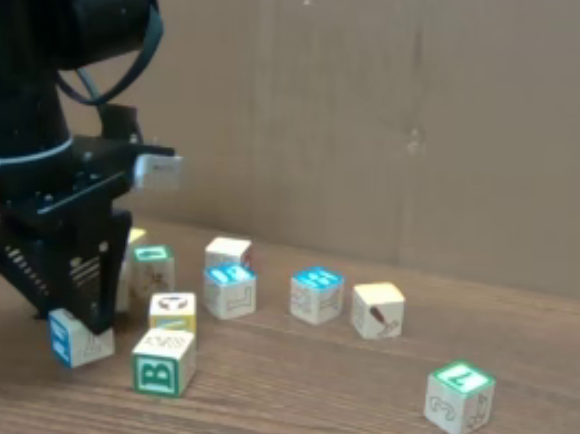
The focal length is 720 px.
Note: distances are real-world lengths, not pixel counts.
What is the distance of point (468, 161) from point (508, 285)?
0.115 meters

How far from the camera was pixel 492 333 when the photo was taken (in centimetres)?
53.1

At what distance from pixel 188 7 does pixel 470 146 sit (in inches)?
11.04

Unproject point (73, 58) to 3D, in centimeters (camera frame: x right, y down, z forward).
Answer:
(-11.3, -8.3, 39.8)

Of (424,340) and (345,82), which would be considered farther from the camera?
(345,82)

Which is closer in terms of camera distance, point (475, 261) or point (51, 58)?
point (51, 58)

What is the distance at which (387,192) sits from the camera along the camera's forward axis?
637 mm

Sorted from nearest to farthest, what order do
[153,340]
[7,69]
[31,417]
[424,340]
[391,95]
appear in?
[7,69] → [31,417] → [153,340] → [424,340] → [391,95]

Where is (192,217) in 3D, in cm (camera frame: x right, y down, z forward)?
(-9.5, 0.2, 73.4)

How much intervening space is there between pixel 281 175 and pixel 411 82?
0.151 meters

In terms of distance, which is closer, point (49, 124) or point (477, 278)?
point (49, 124)

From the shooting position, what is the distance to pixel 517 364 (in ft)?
1.605

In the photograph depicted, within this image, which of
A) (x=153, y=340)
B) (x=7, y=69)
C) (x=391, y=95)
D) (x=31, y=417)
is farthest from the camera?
(x=391, y=95)

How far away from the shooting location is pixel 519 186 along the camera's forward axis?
1.927ft

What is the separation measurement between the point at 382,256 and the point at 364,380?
0.206 metres

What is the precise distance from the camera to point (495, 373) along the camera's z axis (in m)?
0.476

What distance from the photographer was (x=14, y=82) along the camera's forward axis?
1.272 ft

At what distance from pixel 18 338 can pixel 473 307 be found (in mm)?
344

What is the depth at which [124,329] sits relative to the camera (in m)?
0.520

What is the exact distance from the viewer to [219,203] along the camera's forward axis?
0.715m

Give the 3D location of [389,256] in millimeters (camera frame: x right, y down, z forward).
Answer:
(93, 37, 654)

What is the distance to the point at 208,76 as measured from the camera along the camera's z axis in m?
0.678

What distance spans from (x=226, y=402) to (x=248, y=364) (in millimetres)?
47
